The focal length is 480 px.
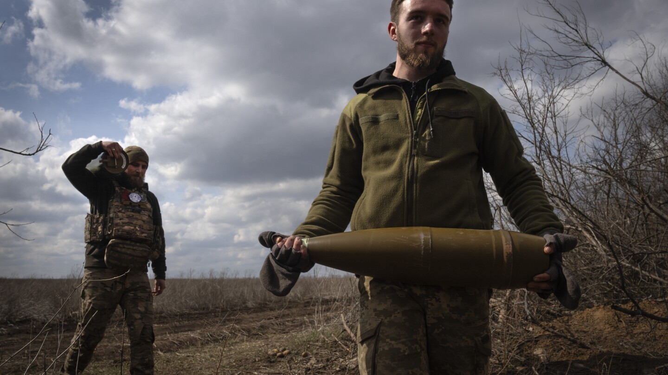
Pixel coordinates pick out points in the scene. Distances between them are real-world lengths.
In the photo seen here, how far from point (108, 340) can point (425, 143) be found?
834 centimetres

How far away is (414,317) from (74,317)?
1144cm

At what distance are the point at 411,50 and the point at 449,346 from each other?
152 centimetres

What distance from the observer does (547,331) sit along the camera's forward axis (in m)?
5.00

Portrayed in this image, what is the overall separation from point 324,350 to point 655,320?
364 centimetres

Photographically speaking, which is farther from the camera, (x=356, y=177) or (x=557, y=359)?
(x=557, y=359)

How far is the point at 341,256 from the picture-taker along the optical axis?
230cm

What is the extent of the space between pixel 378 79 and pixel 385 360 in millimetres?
1484

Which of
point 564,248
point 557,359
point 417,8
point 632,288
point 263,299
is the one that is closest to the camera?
point 564,248

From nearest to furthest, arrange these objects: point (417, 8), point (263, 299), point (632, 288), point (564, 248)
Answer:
1. point (564, 248)
2. point (417, 8)
3. point (632, 288)
4. point (263, 299)

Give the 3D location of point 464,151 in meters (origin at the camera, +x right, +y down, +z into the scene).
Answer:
(0.65, -0.18, 2.40)

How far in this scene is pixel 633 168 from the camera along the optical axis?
5.33 meters

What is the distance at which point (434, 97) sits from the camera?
98.6 inches

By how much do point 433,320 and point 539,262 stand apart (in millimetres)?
540

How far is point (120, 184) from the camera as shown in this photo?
5145mm

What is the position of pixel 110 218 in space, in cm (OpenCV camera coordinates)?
(-225, 32, 487)

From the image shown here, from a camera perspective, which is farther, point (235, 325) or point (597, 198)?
point (235, 325)

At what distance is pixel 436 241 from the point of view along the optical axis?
2145mm

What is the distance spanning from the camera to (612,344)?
4.98 meters

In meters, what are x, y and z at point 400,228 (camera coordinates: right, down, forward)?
(0.31, 0.19, 2.24)

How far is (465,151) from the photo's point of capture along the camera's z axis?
2.41 metres

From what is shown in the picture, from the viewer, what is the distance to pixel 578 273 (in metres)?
5.92

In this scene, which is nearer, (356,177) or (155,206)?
(356,177)
